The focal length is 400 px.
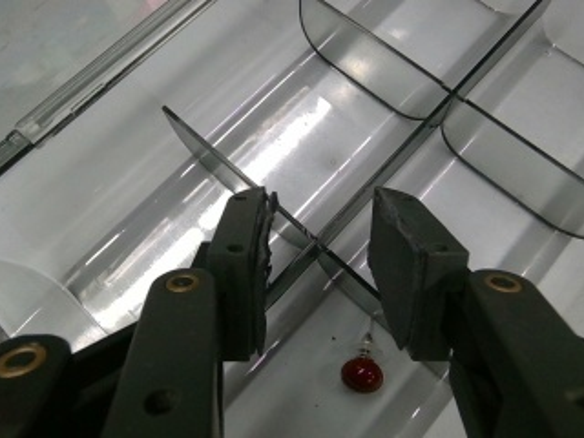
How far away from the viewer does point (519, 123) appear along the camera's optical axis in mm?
137

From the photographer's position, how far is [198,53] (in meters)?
0.15

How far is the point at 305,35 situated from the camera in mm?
145

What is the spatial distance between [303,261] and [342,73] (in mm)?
78

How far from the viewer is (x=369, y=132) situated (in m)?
0.14

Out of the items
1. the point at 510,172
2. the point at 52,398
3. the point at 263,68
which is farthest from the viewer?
the point at 263,68

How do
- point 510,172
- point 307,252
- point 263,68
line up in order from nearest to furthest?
point 307,252 → point 510,172 → point 263,68

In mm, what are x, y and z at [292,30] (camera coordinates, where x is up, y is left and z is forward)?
(73, 0, 152)

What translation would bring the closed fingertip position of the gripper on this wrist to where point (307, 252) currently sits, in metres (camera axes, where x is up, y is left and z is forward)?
(-0.006, 0.006, -0.012)

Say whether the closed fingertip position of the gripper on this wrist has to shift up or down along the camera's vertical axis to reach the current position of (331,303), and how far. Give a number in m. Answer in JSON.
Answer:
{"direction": "down", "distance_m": 0.024}

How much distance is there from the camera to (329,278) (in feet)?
0.40

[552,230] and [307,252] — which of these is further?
[552,230]

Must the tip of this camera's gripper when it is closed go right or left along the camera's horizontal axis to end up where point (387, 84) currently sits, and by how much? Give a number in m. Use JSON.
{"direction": "right", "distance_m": 0.022}

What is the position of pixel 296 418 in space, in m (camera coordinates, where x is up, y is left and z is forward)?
(-0.056, -0.001, 0.111)

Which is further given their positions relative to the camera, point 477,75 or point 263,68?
point 263,68

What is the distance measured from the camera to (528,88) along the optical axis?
14.1 cm

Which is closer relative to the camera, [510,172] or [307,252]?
[307,252]

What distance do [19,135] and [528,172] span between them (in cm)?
13.4

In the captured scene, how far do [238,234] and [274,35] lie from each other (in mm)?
109

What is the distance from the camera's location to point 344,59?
0.454 ft

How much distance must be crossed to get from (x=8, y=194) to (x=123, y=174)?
41 mm

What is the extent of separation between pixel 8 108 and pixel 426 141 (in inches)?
6.02

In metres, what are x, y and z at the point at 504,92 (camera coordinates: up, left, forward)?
(0.045, -0.076, 0.141)

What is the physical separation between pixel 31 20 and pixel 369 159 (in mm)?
147

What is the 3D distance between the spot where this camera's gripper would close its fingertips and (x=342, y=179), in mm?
26

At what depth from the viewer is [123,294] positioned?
124 mm

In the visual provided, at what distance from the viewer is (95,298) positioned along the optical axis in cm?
12.3
